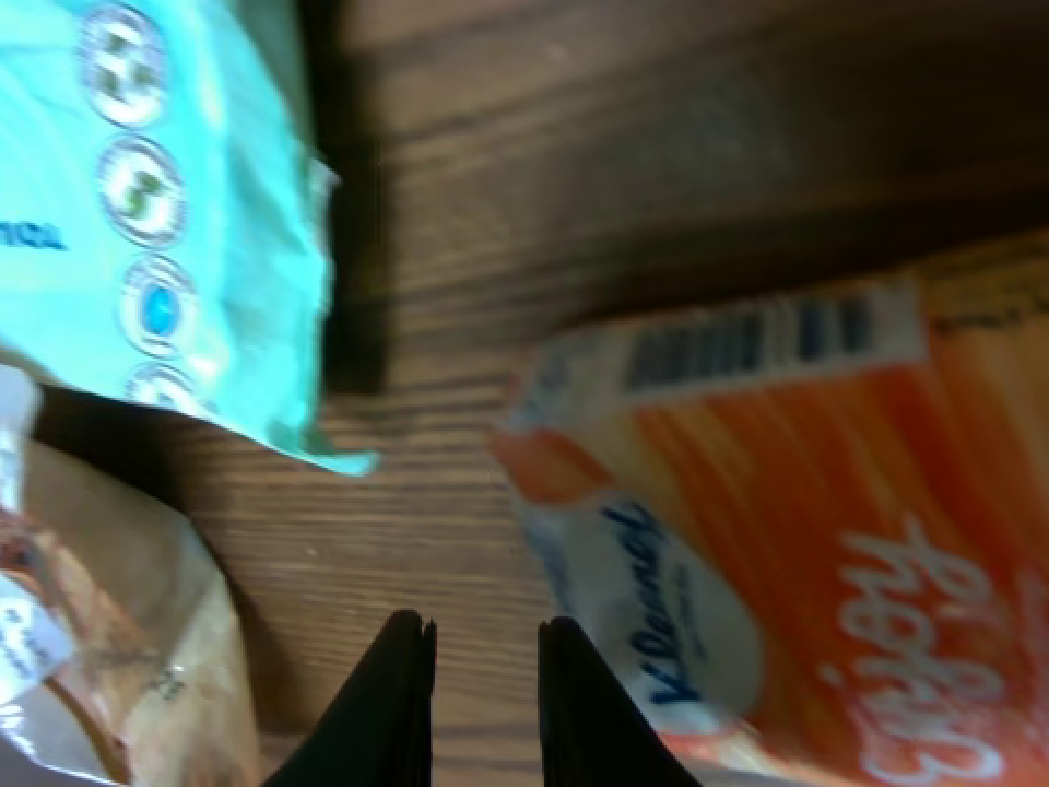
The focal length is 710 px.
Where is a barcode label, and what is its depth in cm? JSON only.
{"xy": [798, 337], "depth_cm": 6.6}
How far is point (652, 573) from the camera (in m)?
0.078
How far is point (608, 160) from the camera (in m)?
0.091
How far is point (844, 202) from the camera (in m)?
0.082
